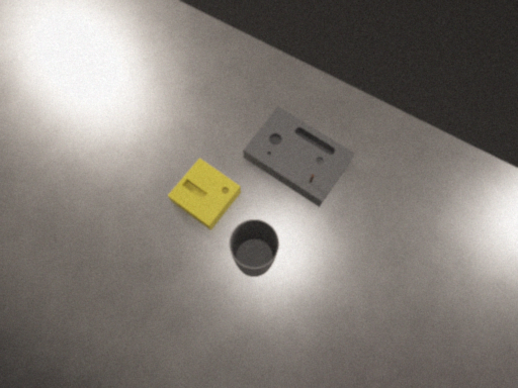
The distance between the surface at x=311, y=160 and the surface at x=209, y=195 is 7.8 inches.
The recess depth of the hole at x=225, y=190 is 0.4 inches.
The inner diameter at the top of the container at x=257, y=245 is 2.8 inches.
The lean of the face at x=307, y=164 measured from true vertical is 90°.
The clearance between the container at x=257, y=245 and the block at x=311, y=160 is 4.4 inches.
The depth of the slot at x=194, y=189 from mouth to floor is 0.5 inches.
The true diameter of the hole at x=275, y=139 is 1.0 inches.
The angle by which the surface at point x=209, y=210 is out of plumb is 90°.
